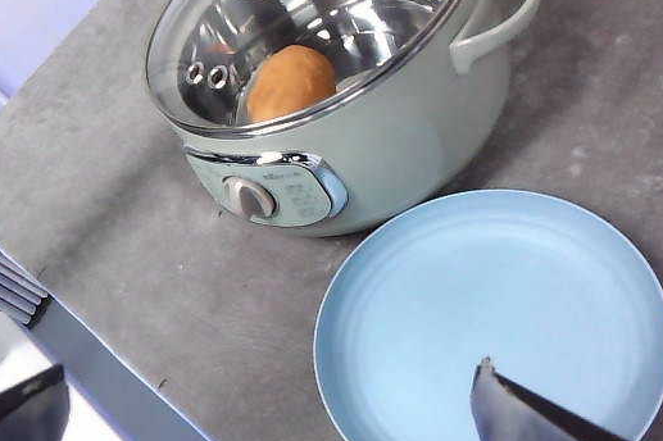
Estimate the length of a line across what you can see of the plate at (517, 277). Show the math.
True span ≈ 19.8 cm
Edge pixels: (332, 420), (647, 264)
Span in the image = √((647 − 332)² + (420 − 264)²) = 352 px
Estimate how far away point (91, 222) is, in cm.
59.5
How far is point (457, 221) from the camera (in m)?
0.396
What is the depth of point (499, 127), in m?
0.434
